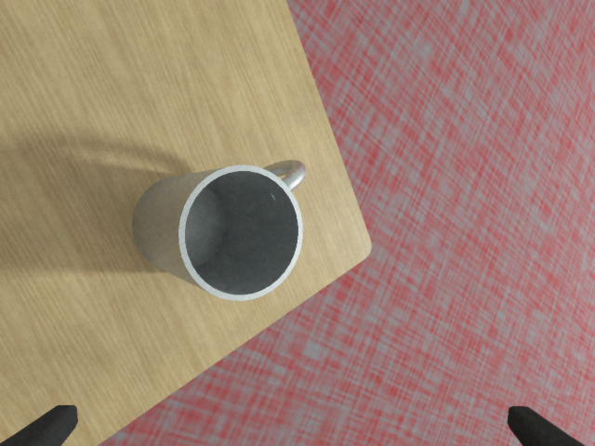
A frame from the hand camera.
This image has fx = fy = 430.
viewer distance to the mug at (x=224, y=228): 32.5cm.
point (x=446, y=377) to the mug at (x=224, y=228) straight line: 31.9cm.
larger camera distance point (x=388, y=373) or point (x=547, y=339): Point (x=547, y=339).
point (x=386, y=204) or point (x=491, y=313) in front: Point (x=386, y=204).
